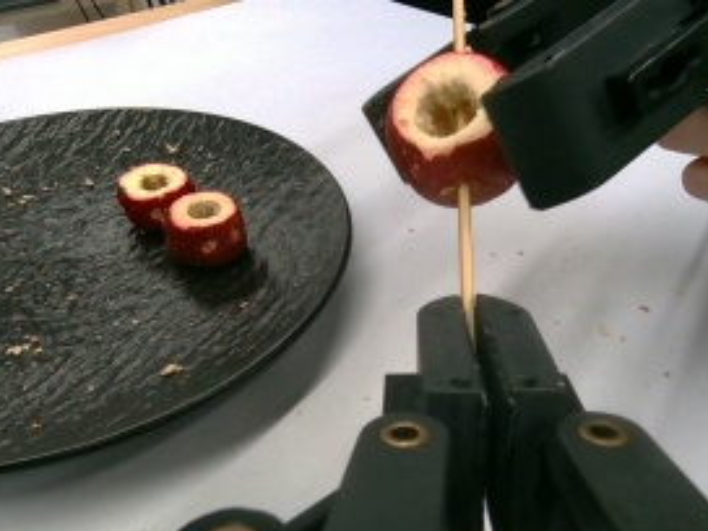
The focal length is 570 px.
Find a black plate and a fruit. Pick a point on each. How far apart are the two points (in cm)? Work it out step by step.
Black plate: pixel (29, 318), depth ≈ 19.4 cm
Fruit: pixel (441, 136), depth ≈ 10.8 cm
Difference across the image ≈ 14.2 cm
Depth difference = 19.4 − 10.8 = 8.6 cm
Total distance = √(difference across the image² + depth difference²) = √(14.2² + 8.6²) = 16.6 cm
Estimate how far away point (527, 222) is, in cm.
27.4
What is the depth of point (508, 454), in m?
0.078
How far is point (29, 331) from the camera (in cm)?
18.9
